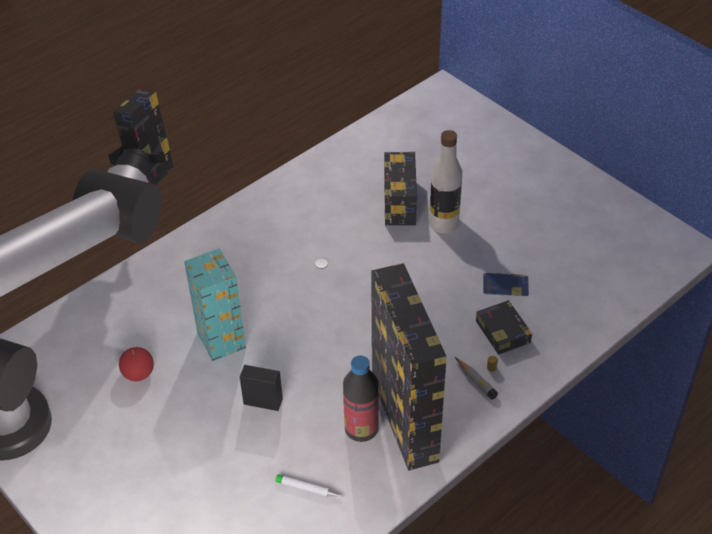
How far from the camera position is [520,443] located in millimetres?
3056

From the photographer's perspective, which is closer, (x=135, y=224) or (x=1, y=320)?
(x=135, y=224)

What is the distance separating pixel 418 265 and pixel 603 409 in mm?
881

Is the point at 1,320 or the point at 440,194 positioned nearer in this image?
the point at 440,194

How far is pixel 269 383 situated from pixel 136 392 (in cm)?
26.1

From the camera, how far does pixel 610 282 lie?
2.188 metres

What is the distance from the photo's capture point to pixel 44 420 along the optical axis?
1.950 metres

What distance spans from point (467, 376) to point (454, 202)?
1.228 ft

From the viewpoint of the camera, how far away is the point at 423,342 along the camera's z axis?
67.99 inches

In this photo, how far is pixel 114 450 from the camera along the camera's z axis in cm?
194.7

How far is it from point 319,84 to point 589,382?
5.690ft

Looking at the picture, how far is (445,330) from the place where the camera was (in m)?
2.115

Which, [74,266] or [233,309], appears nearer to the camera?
[233,309]

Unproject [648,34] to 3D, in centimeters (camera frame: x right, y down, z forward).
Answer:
(54.0, -42.9, 211.2)

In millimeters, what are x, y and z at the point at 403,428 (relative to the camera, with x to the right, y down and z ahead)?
(77, 264, 1870)

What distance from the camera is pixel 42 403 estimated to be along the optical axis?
197.2 cm

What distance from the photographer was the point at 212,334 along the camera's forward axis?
6.630ft

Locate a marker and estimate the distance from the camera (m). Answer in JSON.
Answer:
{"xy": [478, 380], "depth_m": 2.015}
